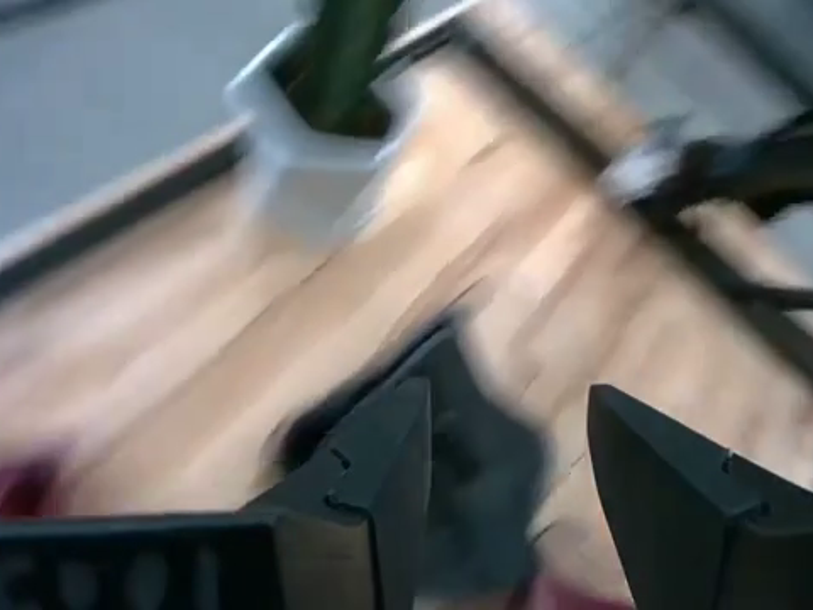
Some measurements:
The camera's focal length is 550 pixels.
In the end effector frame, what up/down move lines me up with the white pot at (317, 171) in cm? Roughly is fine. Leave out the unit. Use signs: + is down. -1
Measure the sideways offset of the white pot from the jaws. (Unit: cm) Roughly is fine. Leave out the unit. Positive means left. 13
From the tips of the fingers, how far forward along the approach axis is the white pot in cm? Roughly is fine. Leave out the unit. 36
